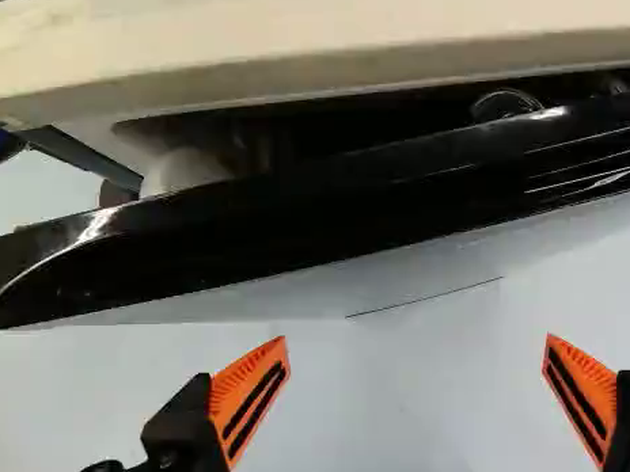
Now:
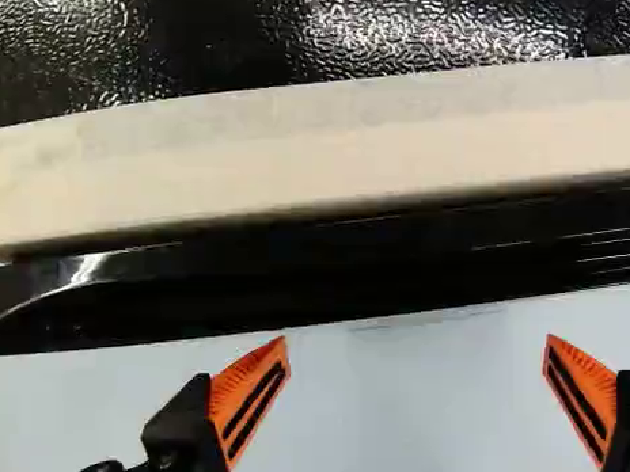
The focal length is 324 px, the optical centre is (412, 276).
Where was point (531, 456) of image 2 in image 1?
[521, 418]
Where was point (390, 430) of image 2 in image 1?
[384, 394]
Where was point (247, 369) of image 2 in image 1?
on the gripper
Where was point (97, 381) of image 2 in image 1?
[92, 350]
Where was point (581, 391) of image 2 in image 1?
on the gripper
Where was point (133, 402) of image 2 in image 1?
[129, 369]
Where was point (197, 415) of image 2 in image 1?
on the gripper
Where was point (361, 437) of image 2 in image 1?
[356, 401]
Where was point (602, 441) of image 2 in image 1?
on the gripper
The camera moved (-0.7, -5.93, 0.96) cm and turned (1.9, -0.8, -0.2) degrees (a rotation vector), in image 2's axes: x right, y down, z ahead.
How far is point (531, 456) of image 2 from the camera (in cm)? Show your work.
Match in image 1: (521, 418)
Lens distortion: small
Without the rotation = (521, 418) rotated by (-1.9, 0.8, 0.2) degrees = (527, 432)
Shift in y = 432 - 456 = -24 px
Pixels from centre = 432 - 276 = 156 px
Depth = (focal length × move down - pixels from centre × move ahead) / shift = (324 × (-5.93) - 156 × 0.96) / (-24) = (-1921.32 - 149.76) / (-24) = -2071.08 / (-24) = 86.3 cm
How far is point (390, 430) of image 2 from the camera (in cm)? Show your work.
Match in image 1: (384, 394)
Lens distortion: small
Without the rotation = (384, 394) rotated by (-1.9, 0.8, 0.2) degrees = (388, 406)
Shift in y = 406 - 430 = -24 px
Pixels from centre = 406 - 276 = 130 px
Depth = (focal length × move down - pixels from centre × move ahead) / shift = (324 × (-5.93) - 130 × 0.96) / (-24) = (-1921.32 - 124.8) / (-24) = -2046.12 / (-24) = 85.3 cm
